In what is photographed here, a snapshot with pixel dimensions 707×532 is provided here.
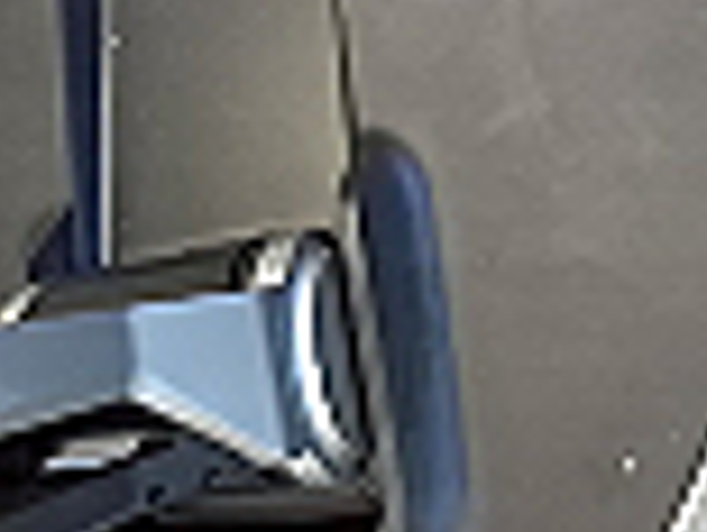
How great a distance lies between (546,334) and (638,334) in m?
0.04

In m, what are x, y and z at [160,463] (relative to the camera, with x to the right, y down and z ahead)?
(-0.071, 0.073, 0.303)

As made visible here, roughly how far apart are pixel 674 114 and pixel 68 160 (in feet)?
1.17

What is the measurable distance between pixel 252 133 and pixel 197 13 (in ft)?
0.33

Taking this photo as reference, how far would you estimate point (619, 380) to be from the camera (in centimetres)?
37.6

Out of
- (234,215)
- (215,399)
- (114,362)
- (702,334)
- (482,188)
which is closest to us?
(114,362)

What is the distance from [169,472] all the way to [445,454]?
0.462 ft

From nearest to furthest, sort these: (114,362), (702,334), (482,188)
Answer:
(114,362)
(702,334)
(482,188)

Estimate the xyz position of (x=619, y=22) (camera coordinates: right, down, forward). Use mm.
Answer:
(126, -115, 399)

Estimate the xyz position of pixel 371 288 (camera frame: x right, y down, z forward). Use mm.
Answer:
(9, 11, 395)

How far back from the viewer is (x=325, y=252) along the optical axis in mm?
378

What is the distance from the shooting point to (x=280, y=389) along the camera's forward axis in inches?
13.70

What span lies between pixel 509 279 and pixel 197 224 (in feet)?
0.69

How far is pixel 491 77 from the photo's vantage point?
1.367 ft

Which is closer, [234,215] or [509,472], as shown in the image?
[509,472]

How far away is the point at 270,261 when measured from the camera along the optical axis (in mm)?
362

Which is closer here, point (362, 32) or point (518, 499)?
point (518, 499)

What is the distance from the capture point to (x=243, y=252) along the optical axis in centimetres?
37.4

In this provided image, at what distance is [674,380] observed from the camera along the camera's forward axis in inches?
14.51

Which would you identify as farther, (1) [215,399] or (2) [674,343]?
(2) [674,343]

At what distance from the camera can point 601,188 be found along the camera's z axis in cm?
39.2

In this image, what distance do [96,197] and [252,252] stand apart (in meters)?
0.21

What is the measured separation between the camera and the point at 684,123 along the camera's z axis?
0.38 meters
